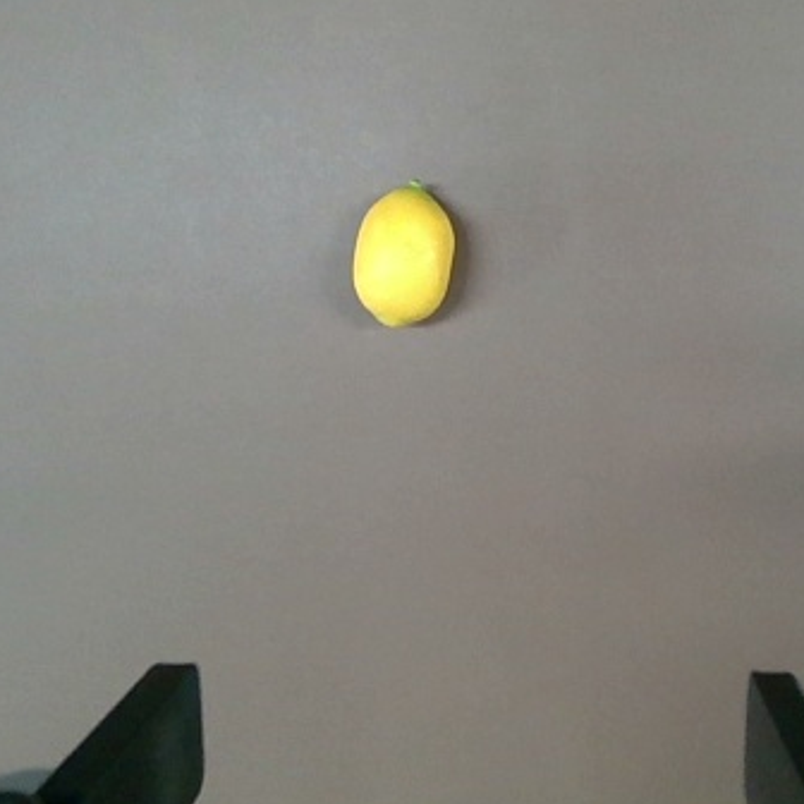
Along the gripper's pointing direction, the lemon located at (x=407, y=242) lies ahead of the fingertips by 0.42 meters.
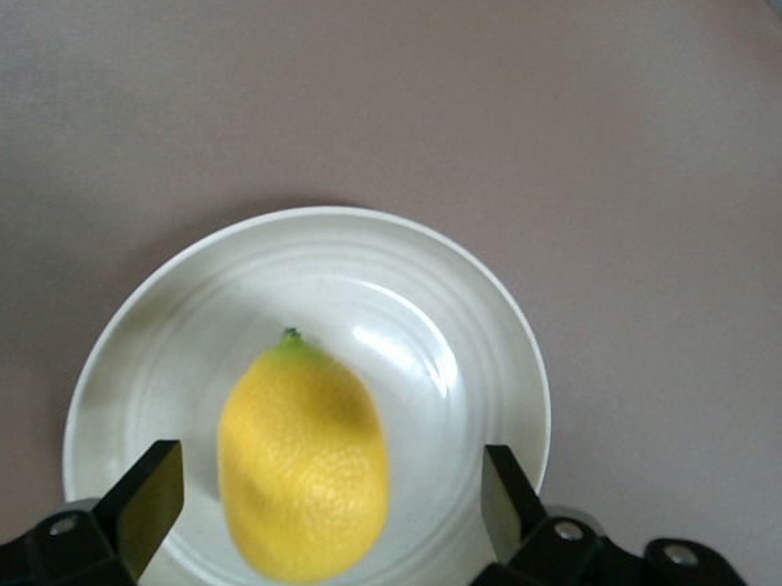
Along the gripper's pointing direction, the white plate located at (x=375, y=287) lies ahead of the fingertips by 0.06 meters.
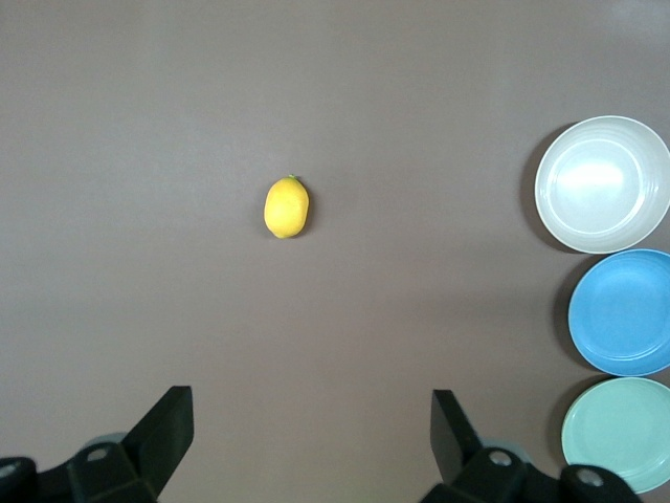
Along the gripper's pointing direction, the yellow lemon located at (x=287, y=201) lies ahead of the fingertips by 0.42 meters.
